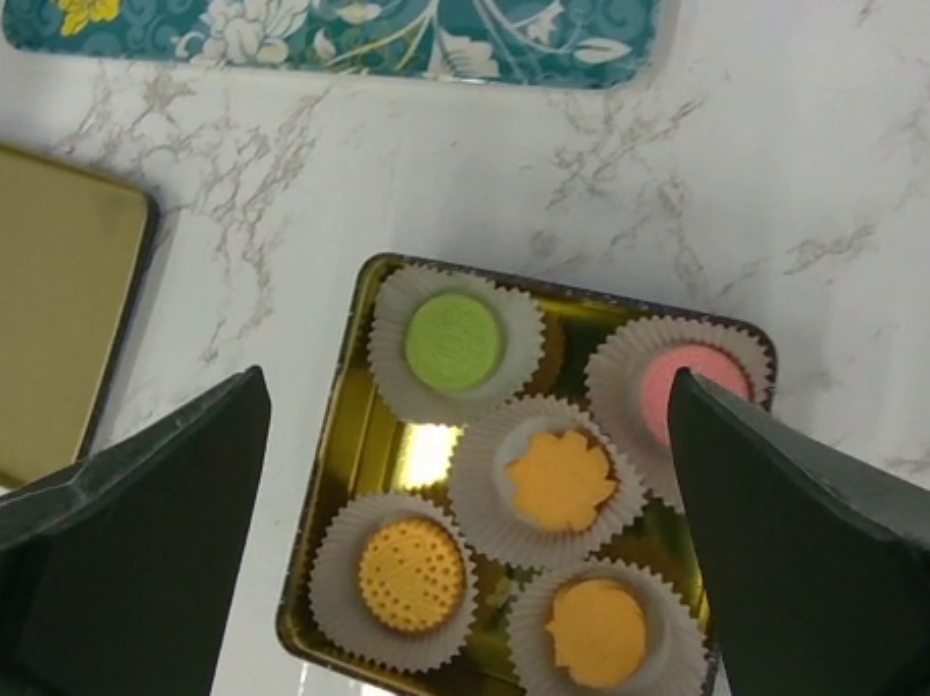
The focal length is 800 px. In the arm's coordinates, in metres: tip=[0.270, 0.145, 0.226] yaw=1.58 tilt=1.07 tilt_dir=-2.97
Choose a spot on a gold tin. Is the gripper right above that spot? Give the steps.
Gold tin: pixel (326, 465)
Spot straight below the gripper: (596, 411)
Offset right in the picture: about -0.112 m
Offset up in the picture: about -0.021 m
Picture right, in the arm's axes = (cos(yaw), sin(yaw)) = (cos(1.58), sin(1.58)) = (-0.009, 1.000)
Picture up, in the arm's axes = (-sin(yaw), cos(yaw)) = (-1.000, -0.009)
Move = offset right * picture right + offset up * picture up = -0.112 * (-0.009, 1.000) + (-0.021) * (-1.000, -0.009) = (0.022, -0.112) m
Goal = tip + move = (0.270, 0.145) + (0.022, -0.112) = (0.292, 0.033) m
Length of the move = sqrt(0.022^2 + (-0.112)^2) = 0.114 m
Lined up (within 0.02 m)? 0.114 >= 0.02, so no
